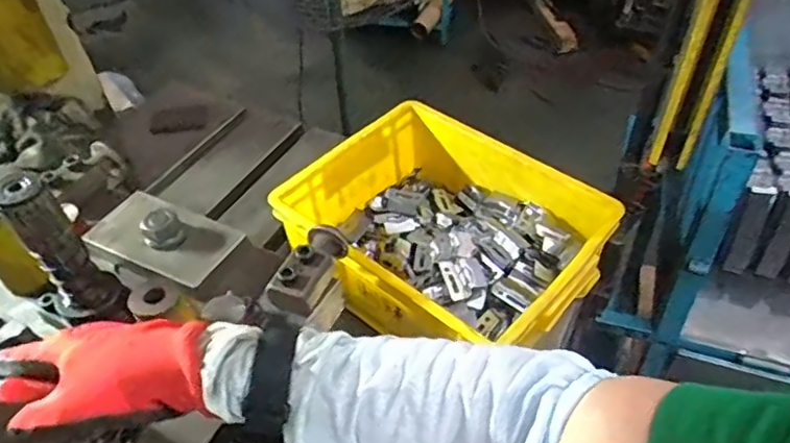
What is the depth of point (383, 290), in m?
0.689
